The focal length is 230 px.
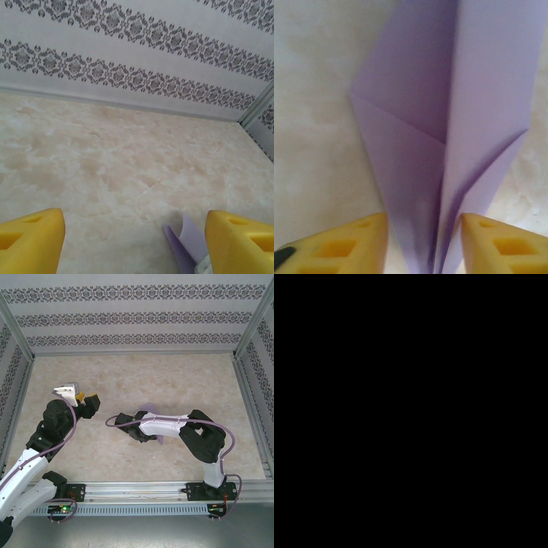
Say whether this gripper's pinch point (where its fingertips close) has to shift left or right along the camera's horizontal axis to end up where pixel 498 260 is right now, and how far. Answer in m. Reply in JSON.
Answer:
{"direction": "right", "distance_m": 0.017}

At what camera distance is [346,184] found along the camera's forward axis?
3.77 inches

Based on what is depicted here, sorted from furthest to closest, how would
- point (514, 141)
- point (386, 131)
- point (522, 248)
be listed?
1. point (514, 141)
2. point (386, 131)
3. point (522, 248)

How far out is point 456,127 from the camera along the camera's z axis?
0.366 ft

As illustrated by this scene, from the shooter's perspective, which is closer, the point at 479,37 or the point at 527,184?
the point at 479,37

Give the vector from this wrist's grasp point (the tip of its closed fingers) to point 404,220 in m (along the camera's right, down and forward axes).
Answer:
(-0.009, 0.003, 0.013)

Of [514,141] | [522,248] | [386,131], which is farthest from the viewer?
[514,141]

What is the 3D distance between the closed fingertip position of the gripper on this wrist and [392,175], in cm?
2.5

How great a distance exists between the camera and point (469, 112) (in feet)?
0.376

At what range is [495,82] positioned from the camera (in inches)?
4.70

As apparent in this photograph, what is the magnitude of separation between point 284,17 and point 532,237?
10.7 cm

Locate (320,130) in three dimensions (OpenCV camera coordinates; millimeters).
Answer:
(-35, -2, 87)

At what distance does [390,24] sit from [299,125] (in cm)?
5.3

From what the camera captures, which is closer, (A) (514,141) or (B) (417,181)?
(B) (417,181)

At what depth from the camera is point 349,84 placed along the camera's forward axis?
0.291ft

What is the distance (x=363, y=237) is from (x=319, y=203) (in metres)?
0.031

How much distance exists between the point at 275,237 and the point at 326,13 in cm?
8.5

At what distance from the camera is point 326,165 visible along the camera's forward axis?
0.091 meters

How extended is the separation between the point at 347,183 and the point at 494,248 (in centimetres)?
6.2

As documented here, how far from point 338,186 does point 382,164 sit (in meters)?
0.020

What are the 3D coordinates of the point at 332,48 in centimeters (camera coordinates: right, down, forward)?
(-2.9, -3.3, 8.4)

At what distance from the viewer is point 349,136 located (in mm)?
93

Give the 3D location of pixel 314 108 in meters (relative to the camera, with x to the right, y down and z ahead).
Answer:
(-0.036, -0.011, 0.085)

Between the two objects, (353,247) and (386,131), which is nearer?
(353,247)

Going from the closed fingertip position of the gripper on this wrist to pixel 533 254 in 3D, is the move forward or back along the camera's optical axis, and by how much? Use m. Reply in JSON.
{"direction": "back", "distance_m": 0.033}

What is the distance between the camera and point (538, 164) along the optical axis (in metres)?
0.155

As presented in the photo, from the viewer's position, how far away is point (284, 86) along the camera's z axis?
0.262 ft
